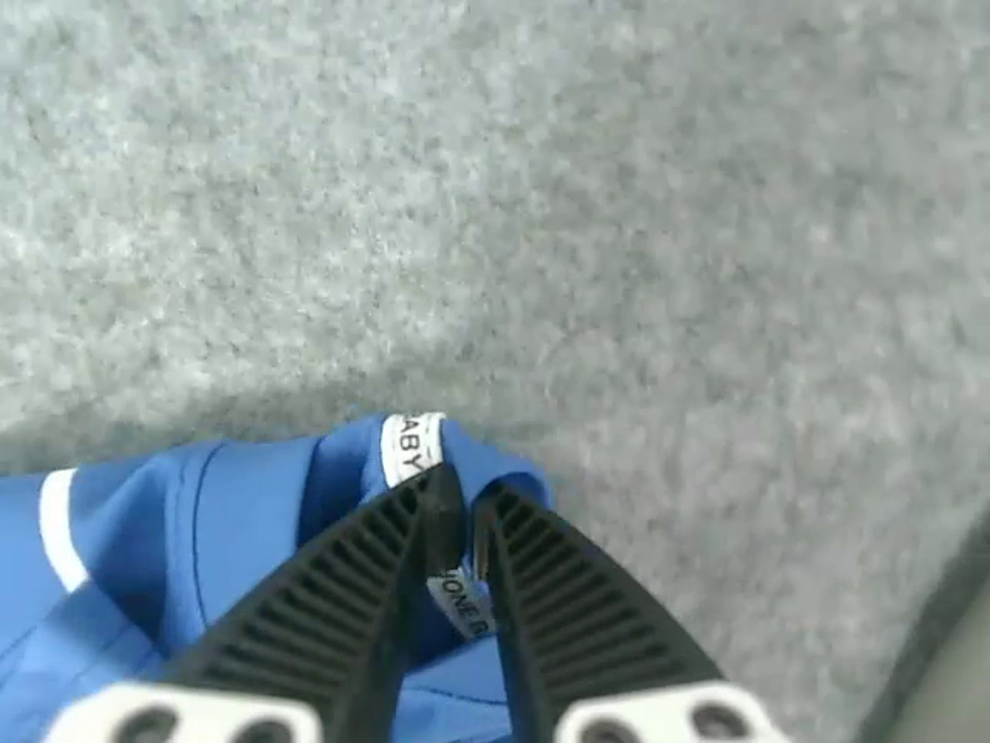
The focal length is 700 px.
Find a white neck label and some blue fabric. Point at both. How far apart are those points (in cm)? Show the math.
White neck label: pixel (410, 449), depth ~ 12.8 cm
Blue fabric: pixel (186, 513), depth ~ 12.4 cm
Offset in the image plane ~ 4.0 cm
Depth offset = 12.8 - 12.4 = 0.4 cm
Total distance = sqrt(offset in the image plane**2 + depth offset**2) = sqrt(4.0**2 + 0.4**2) = 4.0 cm
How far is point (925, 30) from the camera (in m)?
0.132
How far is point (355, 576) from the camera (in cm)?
9.8
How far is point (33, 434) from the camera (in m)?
0.144
